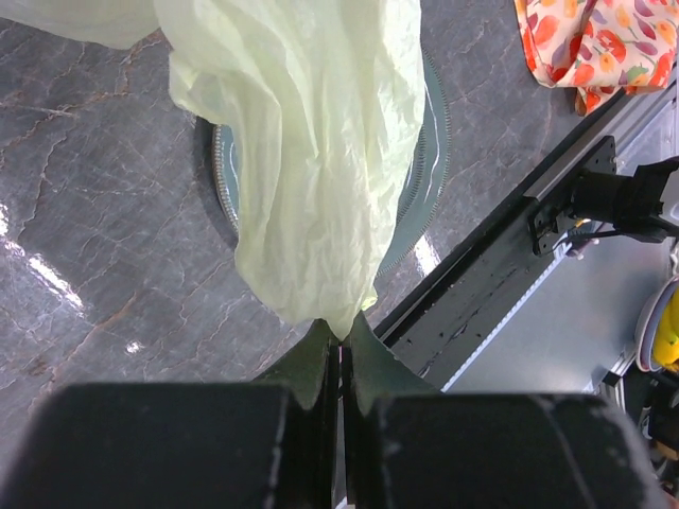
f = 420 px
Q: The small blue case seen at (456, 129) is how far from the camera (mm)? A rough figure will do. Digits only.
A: Not in view
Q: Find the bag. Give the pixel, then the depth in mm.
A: (308, 160), 125 mm
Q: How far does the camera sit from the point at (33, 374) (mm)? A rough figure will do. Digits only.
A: 258
